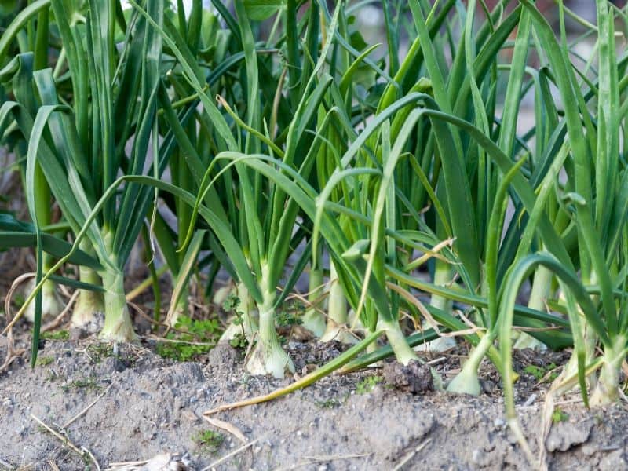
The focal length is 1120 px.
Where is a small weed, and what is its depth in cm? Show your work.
Pixel: (189, 339)
Endpoints: (158, 354), (217, 325)
Size in pixels = √((217 - 158)² + (354 - 325)²) = 66 px
Real size ≈ 7.6 cm
Depth = focal length · real size / size in pixels = 1120 · 7.6 / 66 = 129.0 cm
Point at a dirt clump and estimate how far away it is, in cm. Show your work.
Pixel: (409, 377)
Endpoints: (383, 370), (433, 382)
Size in pixels = √((433 - 383)² + (382 - 370)²) = 51 px
Real size ≈ 4.8 cm
Depth = focal length · real size / size in pixels = 1120 · 4.8 / 51 = 105.4 cm
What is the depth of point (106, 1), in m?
1.173
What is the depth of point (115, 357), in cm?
116.3
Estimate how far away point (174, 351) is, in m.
1.234
